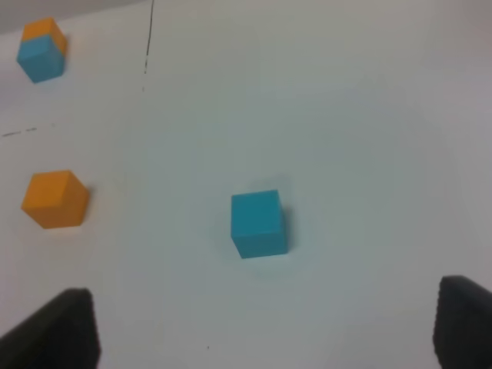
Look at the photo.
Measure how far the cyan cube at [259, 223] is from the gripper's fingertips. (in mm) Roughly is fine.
About 252 mm from the cyan cube at [259, 223].

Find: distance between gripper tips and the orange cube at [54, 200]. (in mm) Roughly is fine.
My estimate: 360 mm.

